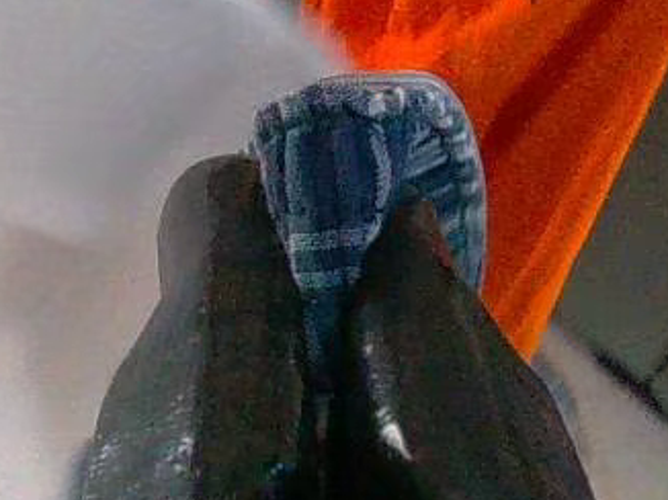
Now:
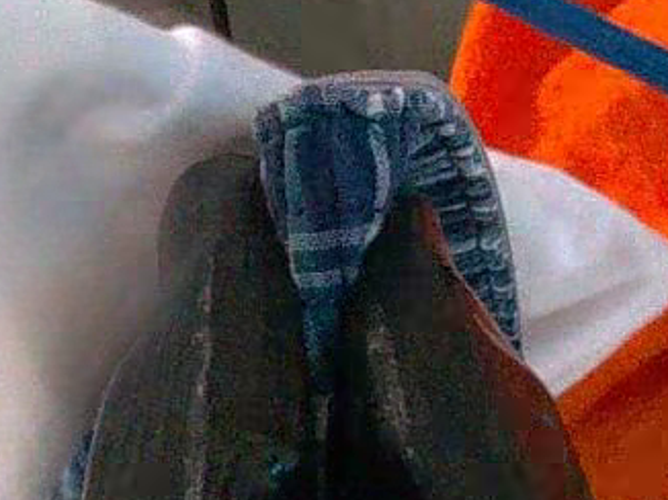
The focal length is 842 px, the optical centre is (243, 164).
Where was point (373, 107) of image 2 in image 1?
on the gripper
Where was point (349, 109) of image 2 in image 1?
on the gripper
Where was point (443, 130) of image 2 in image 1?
on the gripper
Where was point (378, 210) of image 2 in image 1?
on the gripper
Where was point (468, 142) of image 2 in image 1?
on the gripper
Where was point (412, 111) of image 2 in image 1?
on the gripper
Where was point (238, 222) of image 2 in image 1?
on the gripper
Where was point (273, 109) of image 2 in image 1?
on the gripper
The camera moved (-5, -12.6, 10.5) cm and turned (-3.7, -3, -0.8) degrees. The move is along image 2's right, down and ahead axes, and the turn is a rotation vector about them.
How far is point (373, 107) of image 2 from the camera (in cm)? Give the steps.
Match in image 1: it moves with the camera, so can't triangulate
Depth by eye ≈ 7.1 cm
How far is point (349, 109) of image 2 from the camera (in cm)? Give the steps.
Match in image 1: it moves with the camera, so can't triangulate
Depth by eye ≈ 7.0 cm
